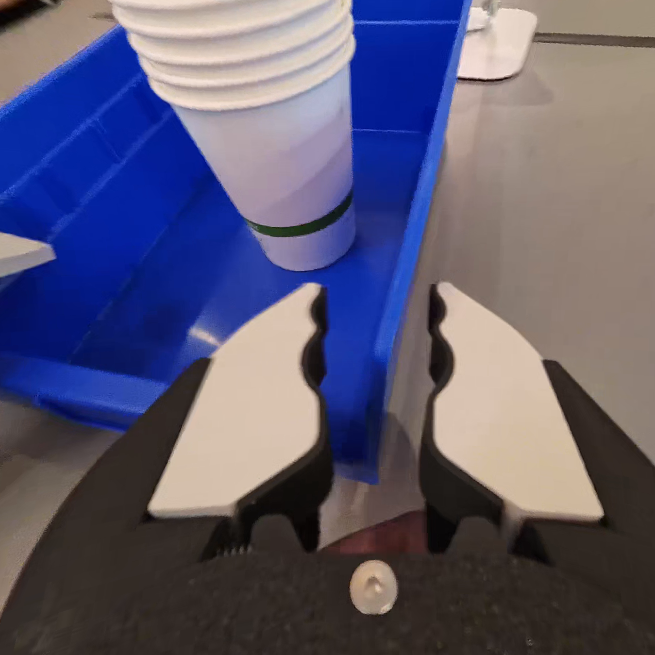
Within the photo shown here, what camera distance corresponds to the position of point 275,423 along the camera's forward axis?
0.079m

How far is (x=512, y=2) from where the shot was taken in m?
0.437

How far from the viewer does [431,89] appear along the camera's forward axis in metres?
0.281

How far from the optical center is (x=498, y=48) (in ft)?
1.212

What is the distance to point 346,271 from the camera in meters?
0.245

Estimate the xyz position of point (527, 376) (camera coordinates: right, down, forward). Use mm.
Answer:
(45, 11, 83)

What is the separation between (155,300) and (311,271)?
9.9 cm

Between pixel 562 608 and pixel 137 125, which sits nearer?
pixel 562 608

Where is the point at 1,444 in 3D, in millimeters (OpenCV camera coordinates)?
(-162, 58, 226)

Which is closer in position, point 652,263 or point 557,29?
point 652,263

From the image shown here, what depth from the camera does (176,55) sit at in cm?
14.2

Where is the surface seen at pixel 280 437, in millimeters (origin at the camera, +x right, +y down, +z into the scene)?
(-8, 20, 76)

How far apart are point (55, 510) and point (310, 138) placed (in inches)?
8.03

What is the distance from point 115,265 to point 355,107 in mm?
214

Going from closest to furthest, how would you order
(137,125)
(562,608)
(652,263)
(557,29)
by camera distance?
(562,608), (652,263), (137,125), (557,29)

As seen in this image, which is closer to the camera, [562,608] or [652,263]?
[562,608]

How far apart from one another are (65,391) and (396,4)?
0.970ft

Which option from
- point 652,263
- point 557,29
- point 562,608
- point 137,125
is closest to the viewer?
point 562,608

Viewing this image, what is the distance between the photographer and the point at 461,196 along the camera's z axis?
0.868ft

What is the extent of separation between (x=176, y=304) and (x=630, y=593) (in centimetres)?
25.2

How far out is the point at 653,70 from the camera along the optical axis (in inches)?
12.17

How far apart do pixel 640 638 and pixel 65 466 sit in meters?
0.236

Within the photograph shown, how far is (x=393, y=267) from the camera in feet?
0.784
